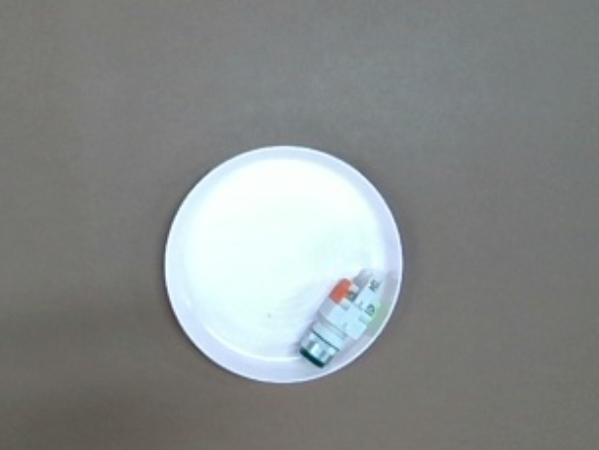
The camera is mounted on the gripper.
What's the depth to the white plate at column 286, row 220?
60.3 cm.
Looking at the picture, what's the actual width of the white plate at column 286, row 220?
18.5 cm.
